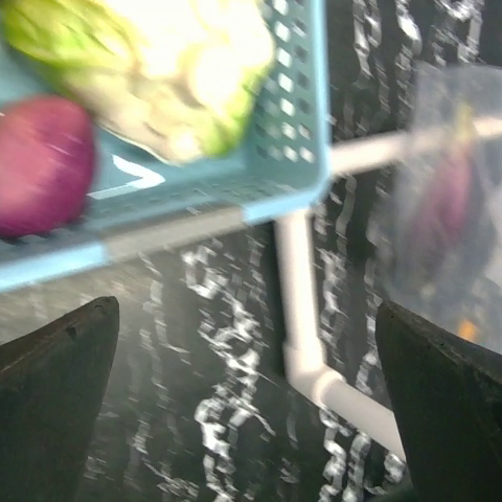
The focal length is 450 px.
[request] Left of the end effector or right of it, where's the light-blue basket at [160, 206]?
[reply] left
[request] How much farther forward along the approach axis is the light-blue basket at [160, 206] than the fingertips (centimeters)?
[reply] about 11.3cm
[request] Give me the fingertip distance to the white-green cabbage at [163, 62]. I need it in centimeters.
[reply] about 13.4cm
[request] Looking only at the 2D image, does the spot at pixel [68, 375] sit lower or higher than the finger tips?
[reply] lower
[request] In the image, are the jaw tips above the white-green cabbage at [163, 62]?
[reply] no
